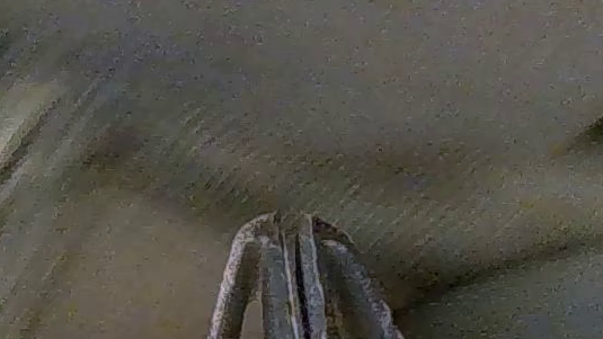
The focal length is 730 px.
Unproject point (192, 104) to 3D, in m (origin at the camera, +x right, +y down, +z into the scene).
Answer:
(-0.025, -0.015, 0.165)

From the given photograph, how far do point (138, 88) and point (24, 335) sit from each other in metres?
0.07

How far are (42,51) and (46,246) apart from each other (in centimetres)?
4.6

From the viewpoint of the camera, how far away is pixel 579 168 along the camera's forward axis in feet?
0.49

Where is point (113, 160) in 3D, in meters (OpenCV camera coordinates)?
(-0.044, -0.002, 0.167)

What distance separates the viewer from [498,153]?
15.2 centimetres

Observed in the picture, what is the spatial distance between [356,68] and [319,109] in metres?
0.01

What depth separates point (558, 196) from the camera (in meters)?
0.15

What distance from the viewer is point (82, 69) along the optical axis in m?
0.17

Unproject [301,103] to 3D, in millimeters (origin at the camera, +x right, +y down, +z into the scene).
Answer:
(0, -14, 160)

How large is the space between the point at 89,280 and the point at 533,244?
0.10 m

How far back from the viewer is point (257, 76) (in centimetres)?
16.2

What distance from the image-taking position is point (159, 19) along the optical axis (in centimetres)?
16.5

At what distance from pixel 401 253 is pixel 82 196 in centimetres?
7.5

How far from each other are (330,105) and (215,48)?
28 mm

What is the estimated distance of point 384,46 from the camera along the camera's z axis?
6.01 inches

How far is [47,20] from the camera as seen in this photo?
171 millimetres

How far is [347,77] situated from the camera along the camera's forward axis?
15.7 cm
